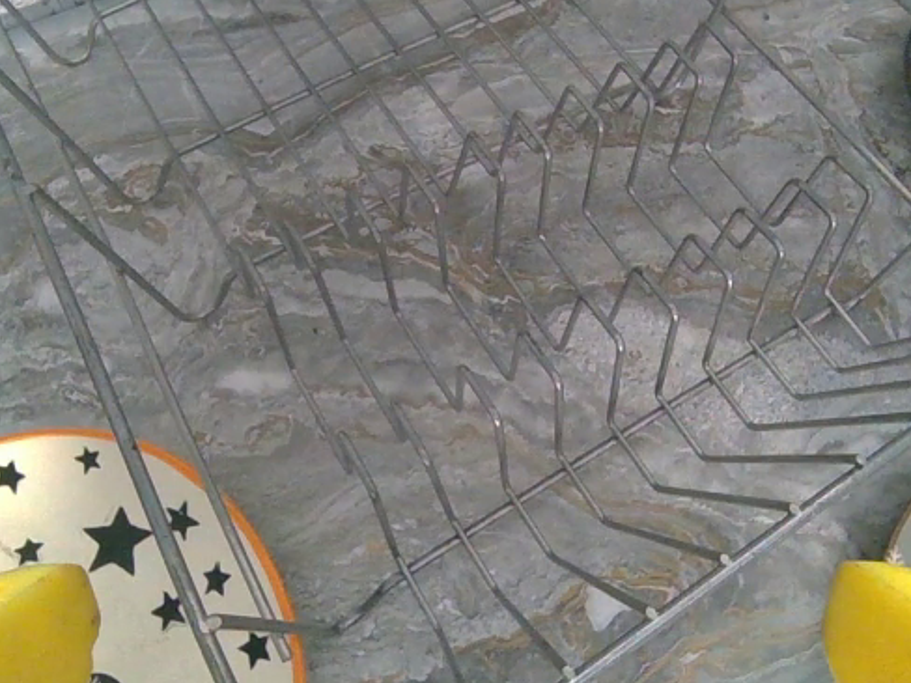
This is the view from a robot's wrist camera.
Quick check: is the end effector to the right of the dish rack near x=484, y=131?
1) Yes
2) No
2
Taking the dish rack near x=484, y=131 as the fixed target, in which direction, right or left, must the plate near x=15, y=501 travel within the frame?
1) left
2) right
2
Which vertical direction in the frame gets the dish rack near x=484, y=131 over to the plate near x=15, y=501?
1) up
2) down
2
